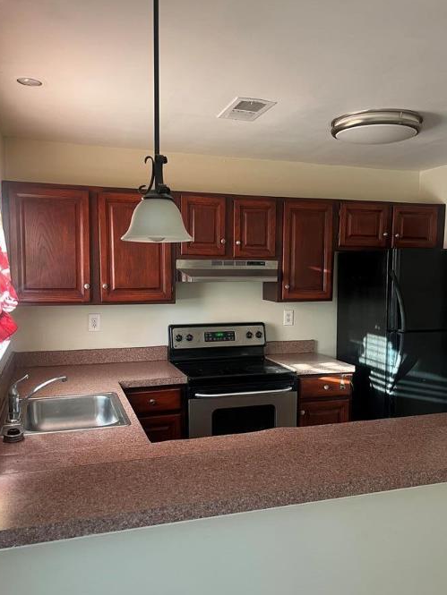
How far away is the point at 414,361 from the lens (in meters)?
3.31

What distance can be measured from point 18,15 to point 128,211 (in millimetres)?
1611

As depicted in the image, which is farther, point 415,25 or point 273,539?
point 415,25

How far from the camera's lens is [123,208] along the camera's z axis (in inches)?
125

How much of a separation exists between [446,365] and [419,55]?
7.16ft

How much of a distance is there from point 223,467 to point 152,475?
162 millimetres

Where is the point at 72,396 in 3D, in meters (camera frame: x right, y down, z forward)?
(-0.80, 0.53, 2.63)

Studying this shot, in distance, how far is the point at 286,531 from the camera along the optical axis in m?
1.13

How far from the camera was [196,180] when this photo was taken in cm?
365

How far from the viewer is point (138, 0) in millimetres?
1507

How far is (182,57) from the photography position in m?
1.91

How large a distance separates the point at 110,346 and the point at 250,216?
134cm

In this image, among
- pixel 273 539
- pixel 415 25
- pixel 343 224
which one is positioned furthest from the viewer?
pixel 343 224

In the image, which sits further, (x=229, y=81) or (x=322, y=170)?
(x=322, y=170)

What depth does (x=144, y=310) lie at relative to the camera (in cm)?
356

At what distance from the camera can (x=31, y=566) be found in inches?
38.4

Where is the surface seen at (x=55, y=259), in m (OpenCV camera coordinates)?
(-1.03, -0.23, 3.09)

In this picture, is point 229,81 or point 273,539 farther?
point 229,81

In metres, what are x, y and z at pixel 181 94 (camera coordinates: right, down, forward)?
(-0.19, -0.94, 2.33)

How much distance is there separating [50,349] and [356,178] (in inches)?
106

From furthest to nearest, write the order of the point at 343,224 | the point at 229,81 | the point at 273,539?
1. the point at 343,224
2. the point at 229,81
3. the point at 273,539

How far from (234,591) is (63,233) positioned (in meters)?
2.47

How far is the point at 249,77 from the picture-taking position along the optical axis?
6.91 ft
